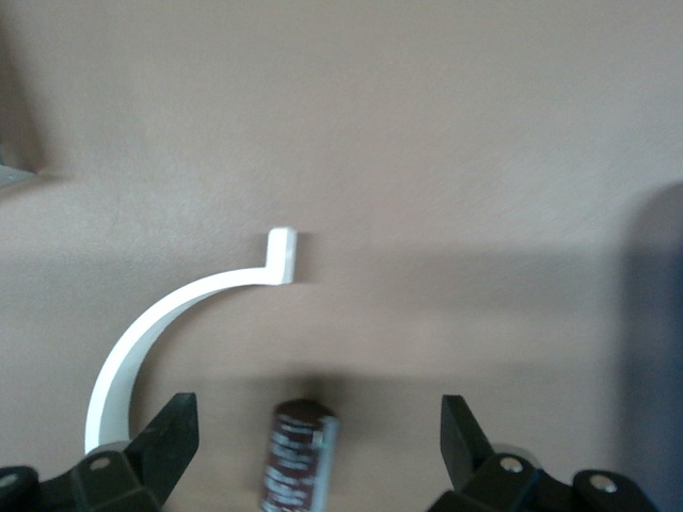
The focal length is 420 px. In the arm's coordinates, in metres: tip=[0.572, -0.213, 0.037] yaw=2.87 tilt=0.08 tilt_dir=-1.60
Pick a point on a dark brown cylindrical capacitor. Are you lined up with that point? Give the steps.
Dark brown cylindrical capacitor: at (302, 440)
Where the gripper would land: (326, 382)
Error right in the image ≈ -0.010 m
Error up in the image ≈ -0.017 m
Image right, in the arm's axes = (cos(yaw), sin(yaw)) = (cos(2.87), sin(2.87)) = (-0.963, 0.268)
Image up, in the arm's axes = (-sin(yaw), cos(yaw)) = (-0.268, -0.963)
Move = error right · image right + error up · image up = -0.010 · (-0.963, 0.268) + (-0.017) · (-0.268, -0.963) = (0.014, 0.014) m
Goal = tip + move = (0.572, -0.213) + (0.014, 0.014) = (0.586, -0.199) m
Distance to move = √(0.014² + 0.014²) = 0.01980 m
Lined up (within 0.02 m)? 0.01980 < 0.02, so yes
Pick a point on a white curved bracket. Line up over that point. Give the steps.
White curved bracket: at (112, 392)
Where the gripper would land: (326, 382)
Error right in the image ≈ -0.098 m
Error up in the image ≈ 0.003 m
Image right, in the arm's axes = (cos(yaw), sin(yaw)) = (cos(2.87), sin(2.87)) = (-0.963, 0.268)
Image up, in the arm's axes = (-sin(yaw), cos(yaw)) = (-0.268, -0.963)
Move = error right · image right + error up · image up = -0.098 · (-0.963, 0.268) + 0.003 · (-0.268, -0.963) = (0.094, -0.029) m
Goal = tip + move = (0.572, -0.213) + (0.094, -0.029) = (0.666, -0.242) m
Distance to move = √(0.094² + (-0.029)²) = 0.098 m
Lined up before moving (within 0.02 m)? 0.098 ≥ 0.02, so no
